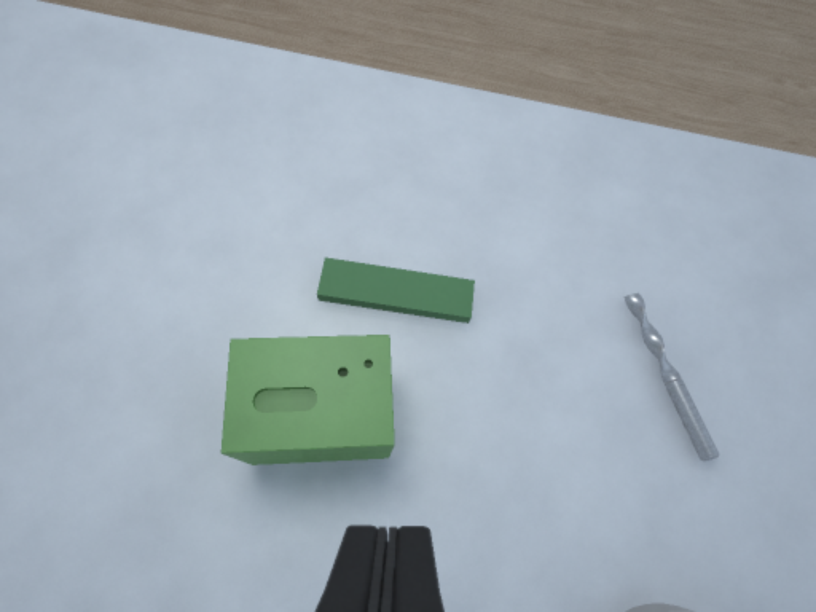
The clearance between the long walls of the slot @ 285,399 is 13 millimetres.
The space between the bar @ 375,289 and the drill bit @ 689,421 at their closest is 114 millimetres.
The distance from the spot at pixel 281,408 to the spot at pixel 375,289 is 121 millimetres.
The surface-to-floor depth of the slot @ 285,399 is 4 millimetres.
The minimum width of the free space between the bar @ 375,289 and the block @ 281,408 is 42 millimetres.
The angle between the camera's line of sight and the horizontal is 68 deg.
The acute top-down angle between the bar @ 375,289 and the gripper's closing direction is 7 deg.
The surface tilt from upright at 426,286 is 90 deg.
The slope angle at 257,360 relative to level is 0 deg.
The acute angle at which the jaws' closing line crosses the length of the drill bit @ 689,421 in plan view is 73 deg.
